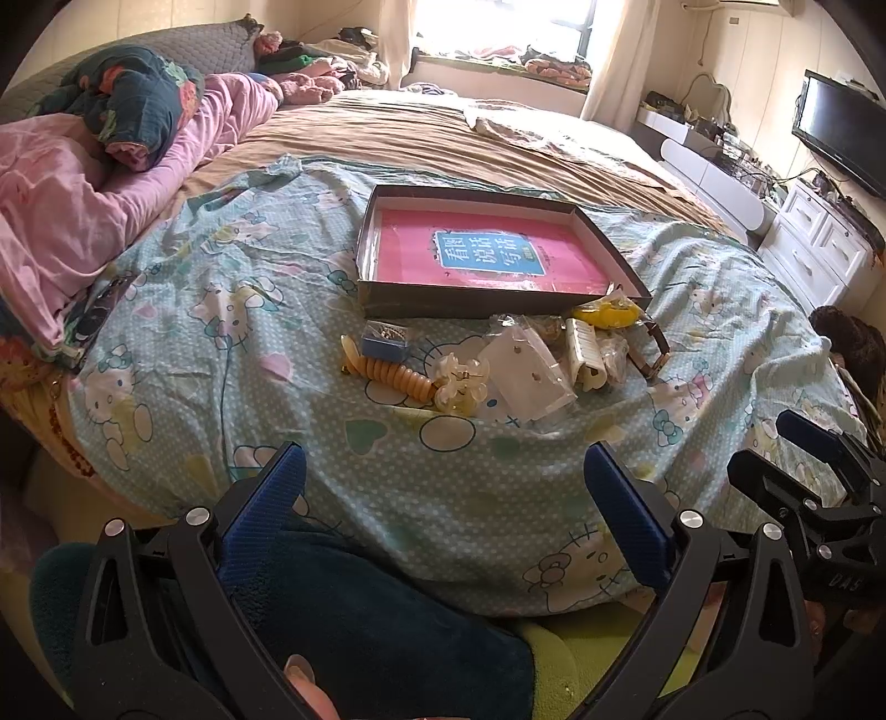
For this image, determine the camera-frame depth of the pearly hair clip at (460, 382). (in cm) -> Looks like 23.4cm.
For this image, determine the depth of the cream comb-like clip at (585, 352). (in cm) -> Looks like 24.9cm.
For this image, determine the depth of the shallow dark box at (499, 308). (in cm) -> Looks like 30.0cm.
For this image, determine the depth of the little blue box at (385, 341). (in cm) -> Looks like 23.6cm.
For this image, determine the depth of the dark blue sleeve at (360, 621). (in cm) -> Looks like 13.8cm.
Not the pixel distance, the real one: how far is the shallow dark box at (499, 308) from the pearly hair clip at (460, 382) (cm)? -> ~9.8cm
